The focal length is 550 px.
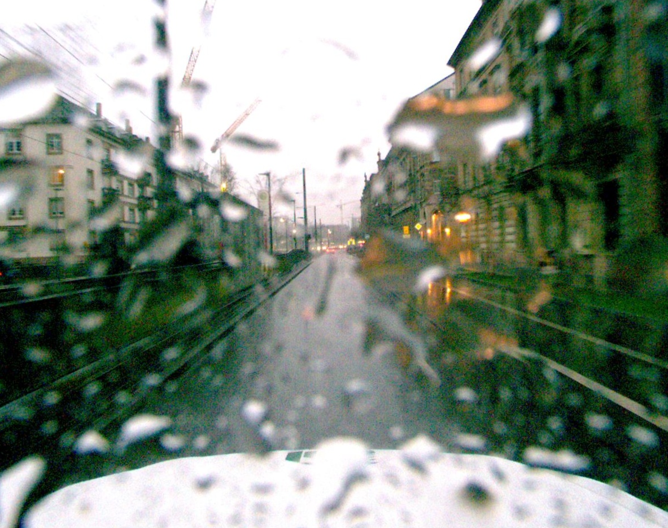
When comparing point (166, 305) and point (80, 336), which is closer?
point (80, 336)

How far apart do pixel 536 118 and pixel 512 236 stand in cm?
860

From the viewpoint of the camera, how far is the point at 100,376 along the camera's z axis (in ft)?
17.9

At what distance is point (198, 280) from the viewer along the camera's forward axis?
1014 centimetres

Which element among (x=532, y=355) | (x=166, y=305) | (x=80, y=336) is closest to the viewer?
(x=80, y=336)

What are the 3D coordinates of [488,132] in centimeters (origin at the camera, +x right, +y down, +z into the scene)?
(994, -841, 3542)

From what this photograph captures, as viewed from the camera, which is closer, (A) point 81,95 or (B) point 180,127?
(A) point 81,95

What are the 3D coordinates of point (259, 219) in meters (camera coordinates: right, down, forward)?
(-2.73, -1.61, 19.81)

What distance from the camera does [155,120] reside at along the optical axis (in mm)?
9618

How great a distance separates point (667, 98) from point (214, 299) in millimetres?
12623

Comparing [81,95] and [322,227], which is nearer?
[81,95]

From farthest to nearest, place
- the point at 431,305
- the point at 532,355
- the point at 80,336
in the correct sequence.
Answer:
the point at 431,305
the point at 532,355
the point at 80,336

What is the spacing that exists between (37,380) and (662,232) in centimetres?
1825

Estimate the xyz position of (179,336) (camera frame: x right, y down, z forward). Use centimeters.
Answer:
(-237, 108, 836)

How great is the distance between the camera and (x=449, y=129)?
57064 mm

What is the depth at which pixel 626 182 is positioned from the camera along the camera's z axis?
18780mm

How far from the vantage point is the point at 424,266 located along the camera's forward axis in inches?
1744

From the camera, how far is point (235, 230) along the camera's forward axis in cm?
1427

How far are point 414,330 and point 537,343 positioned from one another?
3596cm

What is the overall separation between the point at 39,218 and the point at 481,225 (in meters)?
42.2

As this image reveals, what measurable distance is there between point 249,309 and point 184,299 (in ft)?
11.7

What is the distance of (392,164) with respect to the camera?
144ft

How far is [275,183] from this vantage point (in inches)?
1049
